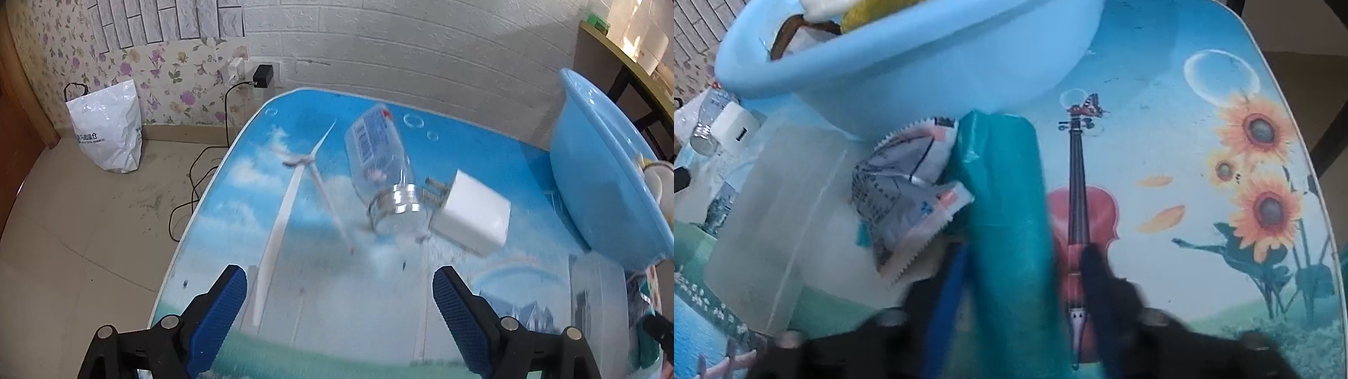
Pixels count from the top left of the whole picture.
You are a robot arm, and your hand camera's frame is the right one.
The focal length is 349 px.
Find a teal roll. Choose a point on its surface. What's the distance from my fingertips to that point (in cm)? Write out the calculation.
Where the fingertips would meet: pixel (1026, 256), depth ≈ 12.9 cm
Teal roll: pixel (1013, 261), depth ≈ 11.6 cm
Forward = object depth − fingertip depth = 11.6 − 12.9 = -1.3 cm
Right of the fingertips ≈ -0.4 cm
Down from the fingertips ≈ -0.2 cm
Total distance = √(forward² + right² + down²) = √((-1.3)² + (-0.4)² + (-0.2)²) = 1.4 cm
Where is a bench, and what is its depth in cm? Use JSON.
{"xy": [1197, 129], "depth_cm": 15.9}
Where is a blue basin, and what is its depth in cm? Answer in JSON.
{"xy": [924, 33], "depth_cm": 8.2}
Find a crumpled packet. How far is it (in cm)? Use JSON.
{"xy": [902, 192], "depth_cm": 12.9}
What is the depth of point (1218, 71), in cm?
17.8
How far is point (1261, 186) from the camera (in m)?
0.13
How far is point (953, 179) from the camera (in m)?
0.14
